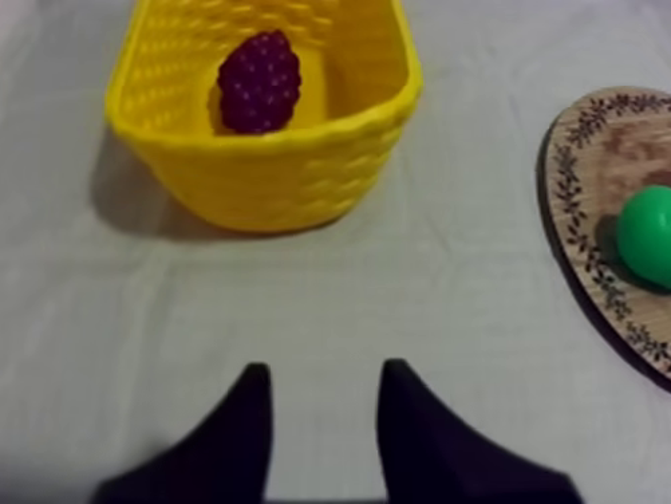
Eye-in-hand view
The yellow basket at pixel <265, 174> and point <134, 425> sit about 17 cm from each other.
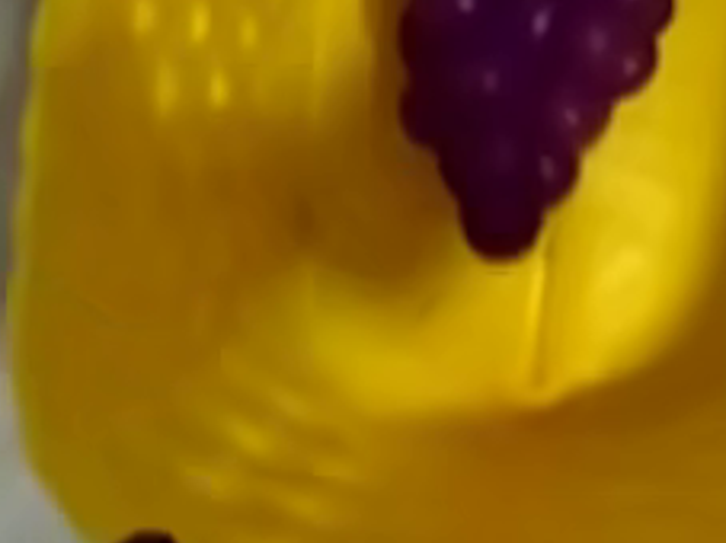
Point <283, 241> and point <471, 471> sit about 7 cm from each other.
